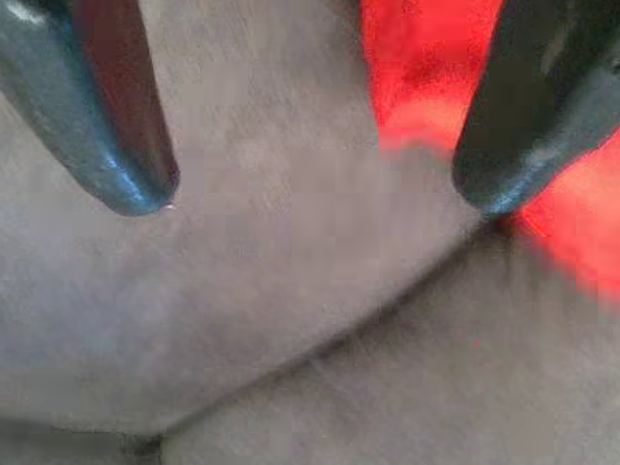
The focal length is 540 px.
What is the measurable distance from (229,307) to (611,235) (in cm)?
25.9

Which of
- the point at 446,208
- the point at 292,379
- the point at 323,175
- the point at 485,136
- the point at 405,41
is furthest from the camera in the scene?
the point at 292,379

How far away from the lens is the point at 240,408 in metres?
0.554

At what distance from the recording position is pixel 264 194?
13.42 inches

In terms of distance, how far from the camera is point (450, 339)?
422 mm

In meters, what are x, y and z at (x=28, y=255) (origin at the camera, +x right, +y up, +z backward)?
(-0.179, -0.014, -0.337)

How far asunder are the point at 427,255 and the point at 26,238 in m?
0.285

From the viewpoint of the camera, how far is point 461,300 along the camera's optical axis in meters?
0.420

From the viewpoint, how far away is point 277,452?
52.8 centimetres

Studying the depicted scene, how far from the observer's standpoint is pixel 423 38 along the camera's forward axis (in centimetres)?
27.0

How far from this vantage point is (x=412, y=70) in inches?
10.39

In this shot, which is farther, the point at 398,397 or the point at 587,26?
the point at 398,397

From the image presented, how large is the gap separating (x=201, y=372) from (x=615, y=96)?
473 millimetres

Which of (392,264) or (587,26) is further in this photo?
(392,264)

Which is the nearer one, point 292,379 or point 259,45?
point 259,45

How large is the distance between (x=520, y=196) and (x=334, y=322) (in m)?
0.383

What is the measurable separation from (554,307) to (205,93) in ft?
0.916

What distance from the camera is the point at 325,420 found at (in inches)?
19.33

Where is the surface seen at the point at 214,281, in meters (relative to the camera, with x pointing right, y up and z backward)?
(-0.068, -0.035, -0.386)

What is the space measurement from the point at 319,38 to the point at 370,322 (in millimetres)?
254

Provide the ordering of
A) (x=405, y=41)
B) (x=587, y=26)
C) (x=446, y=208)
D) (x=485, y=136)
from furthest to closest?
(x=446, y=208) → (x=405, y=41) → (x=485, y=136) → (x=587, y=26)

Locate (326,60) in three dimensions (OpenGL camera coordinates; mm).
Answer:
(10, 102, -319)

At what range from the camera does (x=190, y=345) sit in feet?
1.476
